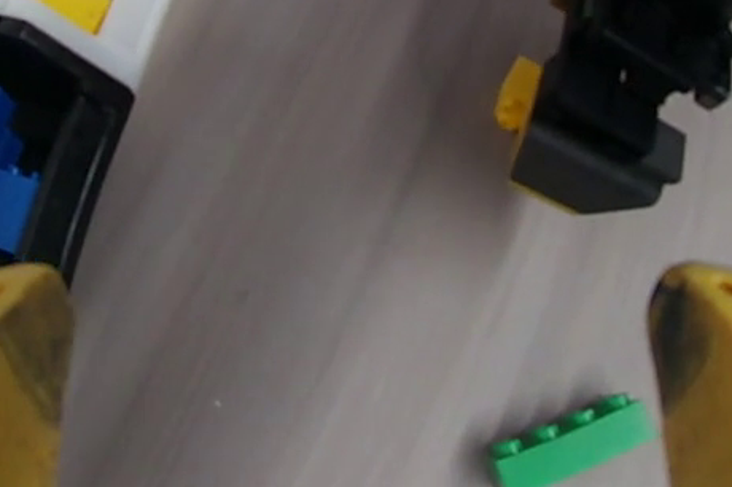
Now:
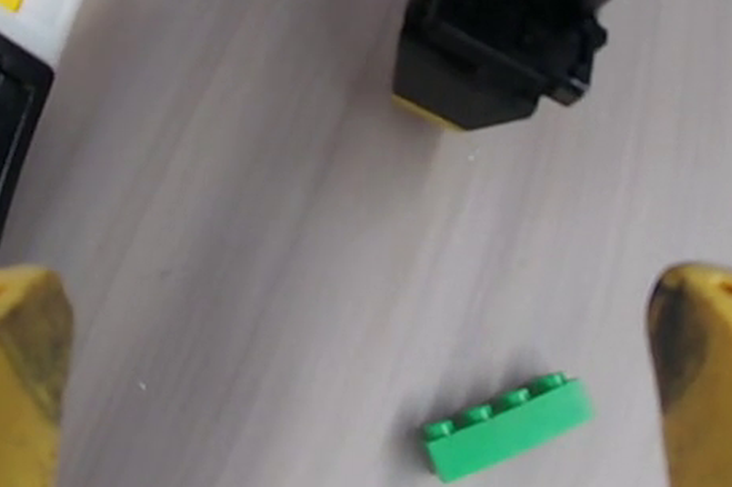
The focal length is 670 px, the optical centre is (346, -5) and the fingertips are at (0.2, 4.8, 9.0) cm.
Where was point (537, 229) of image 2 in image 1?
[607, 255]
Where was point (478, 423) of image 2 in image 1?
[544, 442]
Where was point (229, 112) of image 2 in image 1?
[310, 137]
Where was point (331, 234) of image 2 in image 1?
[410, 257]
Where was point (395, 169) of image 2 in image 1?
[475, 193]
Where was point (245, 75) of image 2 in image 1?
[325, 101]
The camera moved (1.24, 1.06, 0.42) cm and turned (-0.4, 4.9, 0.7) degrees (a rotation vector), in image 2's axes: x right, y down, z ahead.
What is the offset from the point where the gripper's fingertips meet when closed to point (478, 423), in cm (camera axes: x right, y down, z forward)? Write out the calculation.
In image 1: (544, 442)
Lens distortion: too large to triangulate
Estimated depth ≈ 20.6 cm
Right of the camera ≈ 4.9 cm
Down from the camera ≈ 16.1 cm
Offset = (right, down, depth) − fingertips = (4.9, 16.1, 20.6) − (0.2, 4.8, 9.0) = (4.7, 11.3, 11.6) cm
Between the fingers? no
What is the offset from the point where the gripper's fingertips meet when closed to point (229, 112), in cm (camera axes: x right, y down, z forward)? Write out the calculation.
In image 1: (310, 137)
Lens distortion: small, but there's too little parallax to triangulate reliably
Estimated depth ≈ 31.3 cm
Right of the camera ≈ -5.6 cm
Down from the camera ≈ 5.6 cm
Offset = (right, down, depth) − fingertips = (-5.6, 5.6, 31.3) − (0.2, 4.8, 9.0) = (-5.8, 0.8, 22.3) cm
Between the fingers? no
